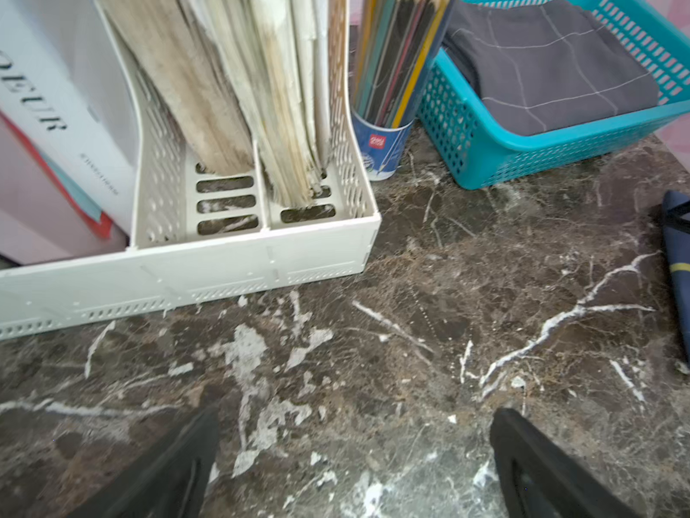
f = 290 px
**Where along the depth axis is the point at x=254, y=477, counting from the camera?**
Around 8.5 inches.

**Where along the depth axis is the point at x=197, y=36, counting from the camera?**
Around 7.8 inches.

**Where along the depth axis is the folded grey pillowcase located at x=550, y=67, counting from the camera?**
Around 12.6 inches.

**Where along the depth axis is the point at x=644, y=349, counting from the camera?**
Around 11.2 inches.

